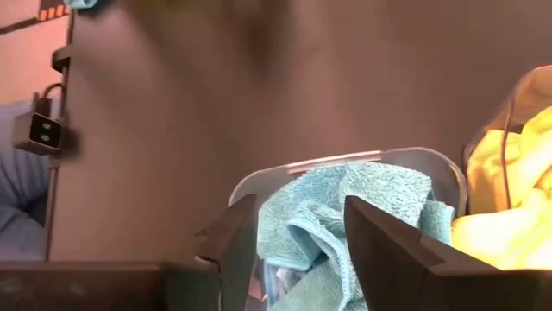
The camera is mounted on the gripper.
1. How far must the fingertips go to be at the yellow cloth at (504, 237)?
0.161m
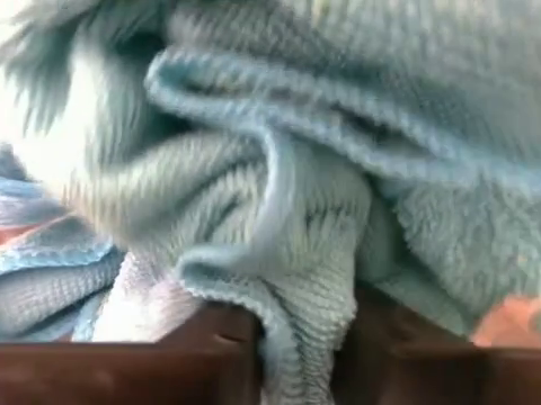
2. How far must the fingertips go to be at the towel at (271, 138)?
0.044m
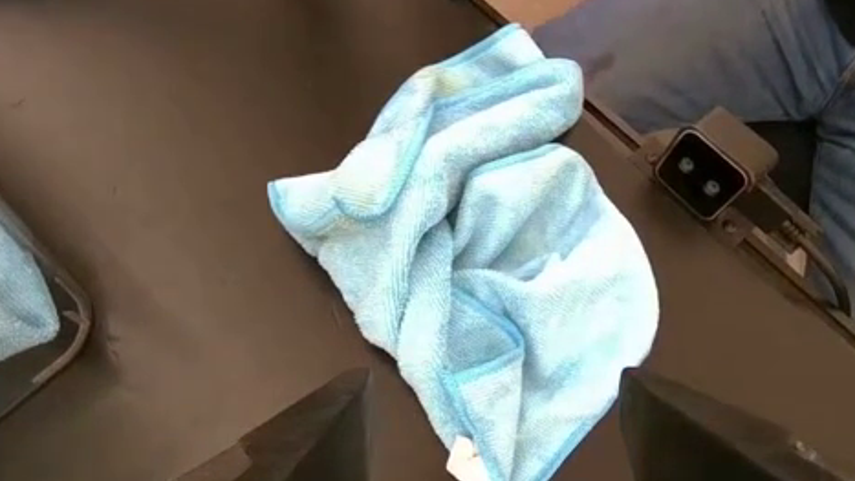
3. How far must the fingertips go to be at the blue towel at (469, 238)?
0.188m
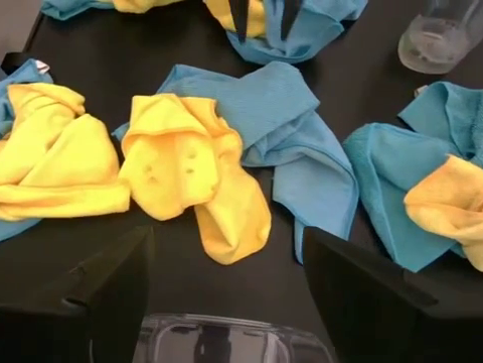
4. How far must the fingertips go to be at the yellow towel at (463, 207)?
0.365m
